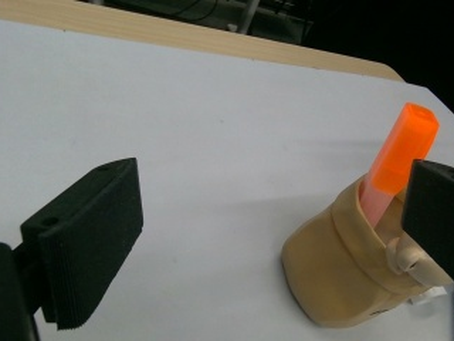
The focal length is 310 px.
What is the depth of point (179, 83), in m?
0.294
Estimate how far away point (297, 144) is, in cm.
30.7
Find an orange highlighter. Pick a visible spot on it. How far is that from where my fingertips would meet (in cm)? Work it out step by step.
Where the fingertips would meet: at (280, 176), depth ≈ 11.2 cm
Orange highlighter: at (407, 144), depth ≈ 13.9 cm
Forward = object depth - fingertip depth = 13.9 - 11.2 = 2.7 cm
Right of the fingertips ≈ 6.0 cm
Down from the fingertips ≈ -1.4 cm
Straight-line distance = sqrt(forward^2 + right^2 + down^2) = sqrt(2.7^2 + 6.0^2 + (-1.4)^2) = 6.7 cm
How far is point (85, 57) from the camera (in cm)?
26.5
